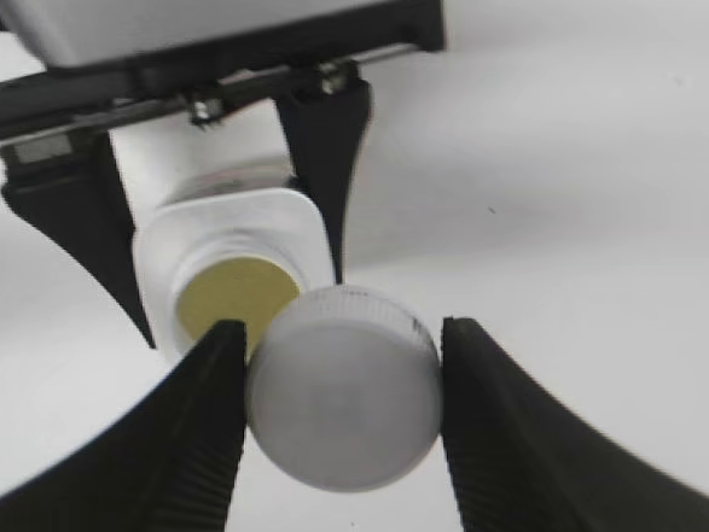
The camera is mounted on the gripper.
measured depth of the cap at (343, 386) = 114 mm
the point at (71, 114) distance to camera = 159 mm
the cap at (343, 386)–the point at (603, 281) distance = 224 mm
